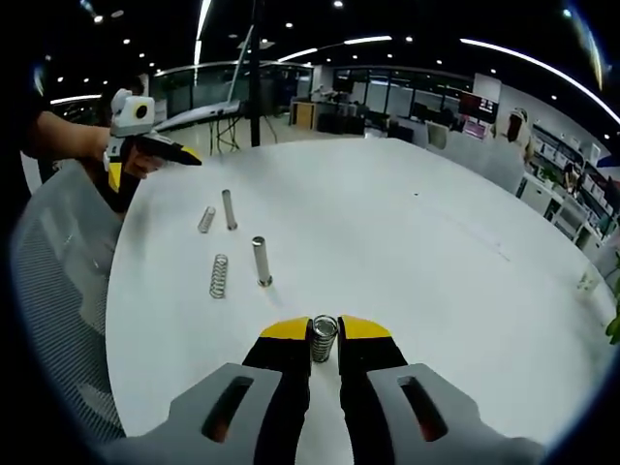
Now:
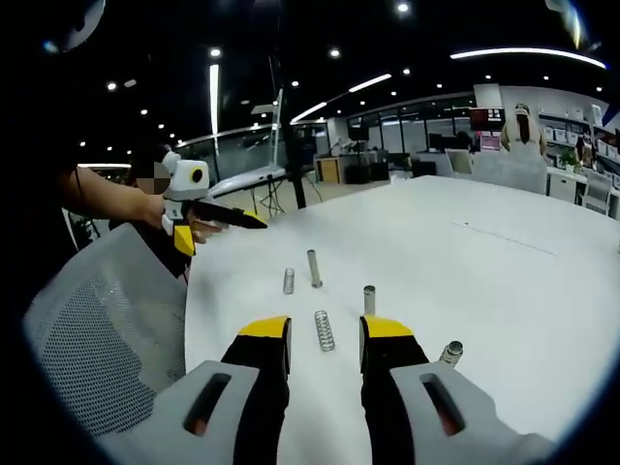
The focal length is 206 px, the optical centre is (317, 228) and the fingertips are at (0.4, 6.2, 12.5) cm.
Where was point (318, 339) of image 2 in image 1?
[211, 284]
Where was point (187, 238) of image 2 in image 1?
[116, 176]
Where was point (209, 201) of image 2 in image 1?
[152, 136]
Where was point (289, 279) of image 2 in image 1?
[206, 218]
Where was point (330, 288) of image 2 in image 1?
[243, 232]
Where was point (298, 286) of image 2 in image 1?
[215, 226]
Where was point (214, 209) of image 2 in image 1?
[155, 144]
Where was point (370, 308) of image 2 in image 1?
[262, 262]
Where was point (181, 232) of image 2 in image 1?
[113, 170]
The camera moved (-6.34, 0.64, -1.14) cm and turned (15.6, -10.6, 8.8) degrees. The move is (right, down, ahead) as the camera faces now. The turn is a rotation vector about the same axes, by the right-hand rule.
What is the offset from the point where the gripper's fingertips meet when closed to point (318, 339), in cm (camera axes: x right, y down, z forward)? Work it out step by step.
Same point in image 1: (211, 284)
Lens distortion: too large to triangulate
Depth ~ 20.5 cm
Right of the camera ~ 0.1 cm
Down from the camera ~ 12.3 cm
From the fingertips = (right, down, depth) - fingertips = (0.1, 12.3, 20.5) - (0.4, 6.2, 12.5) = (-0.3, 6.1, 8.0) cm
Between the fingers? no
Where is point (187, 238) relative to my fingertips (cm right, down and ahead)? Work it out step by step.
Same point in image 1: (116, 176)
Lens distortion: too large to triangulate
Depth ~ 21.9 cm
Right of the camera ~ -16.2 cm
Down from the camera ~ 1.3 cm
From the fingertips = (right, down, depth) - fingertips = (-16.2, 1.3, 21.9) - (0.4, 6.2, 12.5) = (-16.6, -4.9, 9.4) cm
Between the fingers? no
